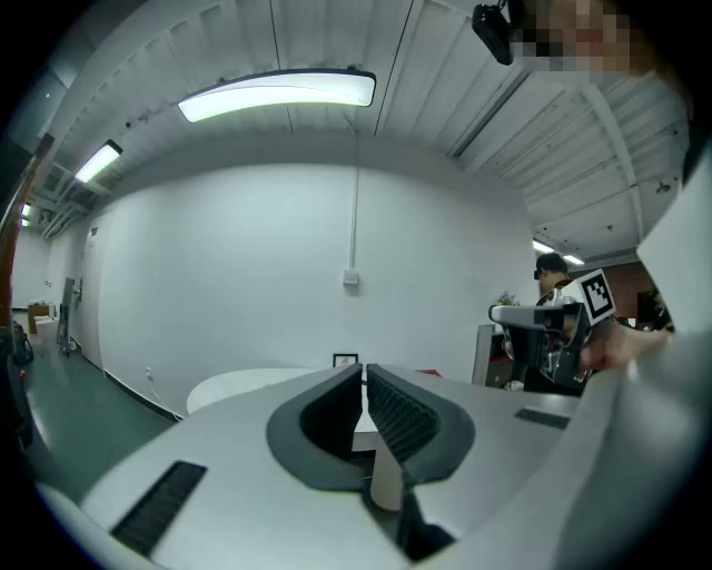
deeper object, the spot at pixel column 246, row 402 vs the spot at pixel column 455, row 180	the spot at pixel column 455, row 180
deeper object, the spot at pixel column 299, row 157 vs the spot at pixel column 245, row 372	the spot at pixel column 299, row 157
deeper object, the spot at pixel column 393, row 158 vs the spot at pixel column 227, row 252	the spot at pixel column 393, row 158
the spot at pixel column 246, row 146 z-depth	41 inches
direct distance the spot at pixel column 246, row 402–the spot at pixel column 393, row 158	62 inches
